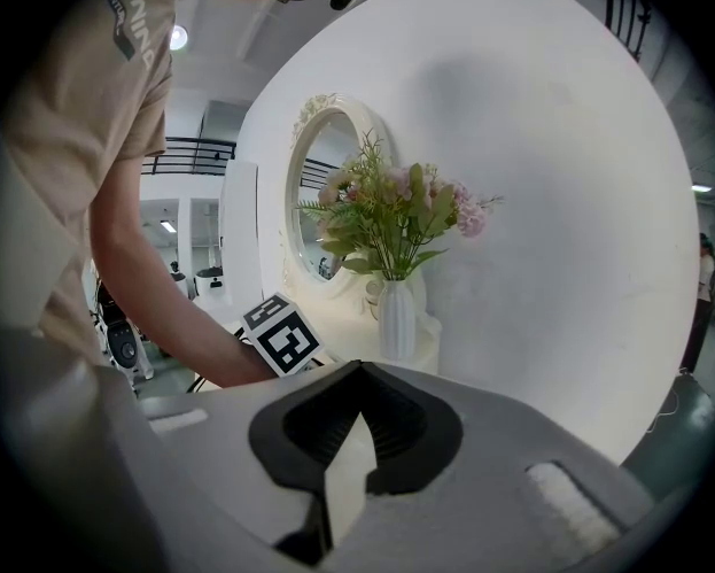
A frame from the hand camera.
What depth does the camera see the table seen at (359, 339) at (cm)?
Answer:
34.9 cm
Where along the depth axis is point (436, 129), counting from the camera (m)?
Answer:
0.235 m
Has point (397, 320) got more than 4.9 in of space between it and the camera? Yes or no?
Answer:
Yes
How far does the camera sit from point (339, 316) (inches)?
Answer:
19.1 in
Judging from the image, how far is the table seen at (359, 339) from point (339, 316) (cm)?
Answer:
14.9 cm
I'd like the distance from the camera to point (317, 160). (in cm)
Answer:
54.4 cm
